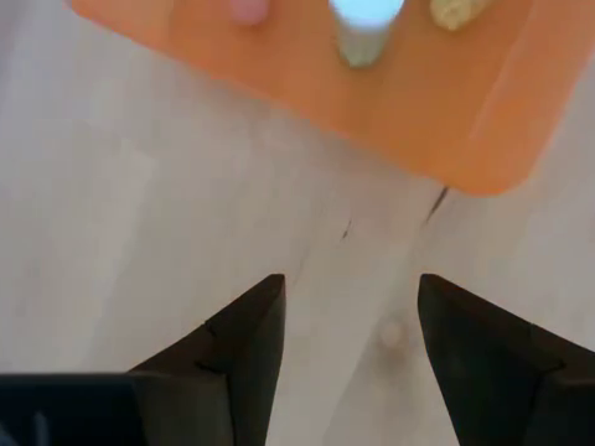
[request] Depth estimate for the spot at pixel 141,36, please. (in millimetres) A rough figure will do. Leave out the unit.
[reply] 207
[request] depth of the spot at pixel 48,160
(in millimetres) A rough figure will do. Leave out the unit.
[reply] 219
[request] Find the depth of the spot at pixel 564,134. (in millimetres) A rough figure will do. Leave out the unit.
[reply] 192
